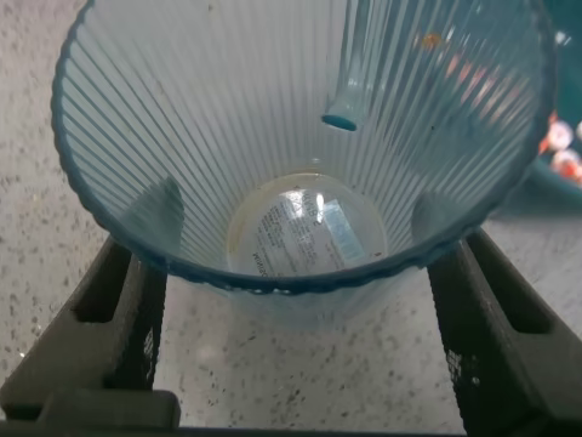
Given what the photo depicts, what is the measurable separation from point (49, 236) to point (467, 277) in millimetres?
190

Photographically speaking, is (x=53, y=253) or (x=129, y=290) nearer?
(x=129, y=290)

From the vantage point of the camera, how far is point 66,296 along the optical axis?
18.1 cm

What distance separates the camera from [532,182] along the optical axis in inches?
7.11

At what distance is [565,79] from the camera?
305 mm

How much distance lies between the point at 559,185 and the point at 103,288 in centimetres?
17.3

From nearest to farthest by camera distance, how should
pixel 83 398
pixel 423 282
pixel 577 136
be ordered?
pixel 83 398 < pixel 423 282 < pixel 577 136

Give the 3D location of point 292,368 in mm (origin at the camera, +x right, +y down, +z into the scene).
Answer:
(1, 73, 191)

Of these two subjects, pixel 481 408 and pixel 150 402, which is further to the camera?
pixel 481 408

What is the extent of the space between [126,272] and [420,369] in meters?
0.168

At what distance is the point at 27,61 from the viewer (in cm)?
22.6

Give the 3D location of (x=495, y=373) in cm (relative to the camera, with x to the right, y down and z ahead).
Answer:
(4.0, 3.1, 8.0)

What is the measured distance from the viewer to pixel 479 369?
8.6 centimetres

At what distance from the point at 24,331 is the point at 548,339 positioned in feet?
0.648

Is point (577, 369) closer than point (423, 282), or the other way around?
point (577, 369)

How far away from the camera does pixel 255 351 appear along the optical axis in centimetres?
19.0

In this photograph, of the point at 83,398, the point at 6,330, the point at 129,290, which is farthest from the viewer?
the point at 6,330

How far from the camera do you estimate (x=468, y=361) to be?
0.299 feet

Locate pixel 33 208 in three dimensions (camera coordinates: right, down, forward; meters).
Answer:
(-0.133, -0.005, 0.194)

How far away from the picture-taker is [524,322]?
0.273 ft

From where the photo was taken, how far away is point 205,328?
0.189 meters

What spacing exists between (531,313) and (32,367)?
0.316 ft
